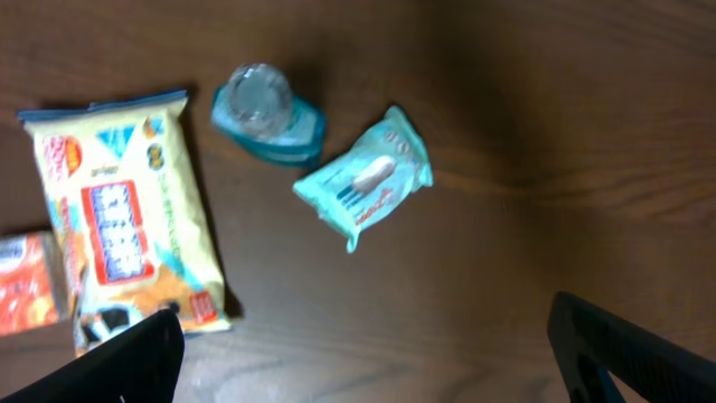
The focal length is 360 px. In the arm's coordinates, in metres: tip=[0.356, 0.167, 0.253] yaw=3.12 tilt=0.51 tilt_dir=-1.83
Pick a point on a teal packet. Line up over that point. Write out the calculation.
Teal packet: pixel (356, 189)
Spot straight below the gripper: (320, 253)
Offset right in the image ~ 0.031 m
Offset up in the image ~ 0.060 m
Image right, in the arm's axes = (cos(yaw), sin(yaw)) = (cos(3.12), sin(3.12)) = (-1.000, 0.022)
Image up, in the arm's axes = (-sin(yaw), cos(yaw)) = (-0.022, -1.000)
Move = offset right * image right + offset up * image up = 0.031 * (-1.000, 0.022) + 0.060 * (-0.022, -1.000) = (-0.032, -0.059) m
Target = tip + move = (0.356, 0.167) + (-0.032, -0.059) = (0.324, 0.108) m
Length of the move = sqrt((-0.032)**2 + (-0.059)**2) = 0.067 m
Lined up before the move (within 0.02 m)? 0.067 >= 0.02, so no
